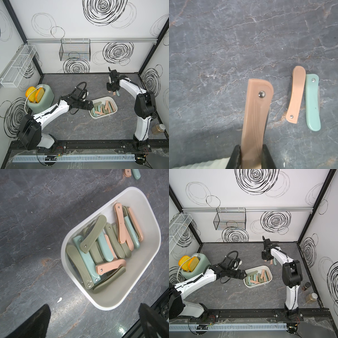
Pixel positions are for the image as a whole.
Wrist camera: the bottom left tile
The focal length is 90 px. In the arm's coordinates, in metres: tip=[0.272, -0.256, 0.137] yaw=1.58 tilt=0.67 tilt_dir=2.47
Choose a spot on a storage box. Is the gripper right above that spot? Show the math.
Storage box: at (150, 217)
Where the gripper would land: (68, 280)
Offset right in the picture ≈ 0.197 m
Offset up in the picture ≈ 0.146 m
Picture right, in the arm's axes = (cos(yaw), sin(yaw)) = (cos(1.58), sin(1.58)) = (-0.009, 1.000)
Picture up, in the arm's axes = (-sin(yaw), cos(yaw)) = (-1.000, -0.009)
Move = offset right × picture right + offset up × picture up = 0.197 × (-0.009, 1.000) + 0.146 × (-1.000, -0.009) = (-0.148, 0.196) m
Target = tip + move = (0.272, -0.256) + (-0.148, 0.196) = (0.124, -0.060) m
Length of the move = √((-0.148)² + 0.196²) = 0.246 m
Lined up (within 0.02 m)? 0.246 ≥ 0.02, so no
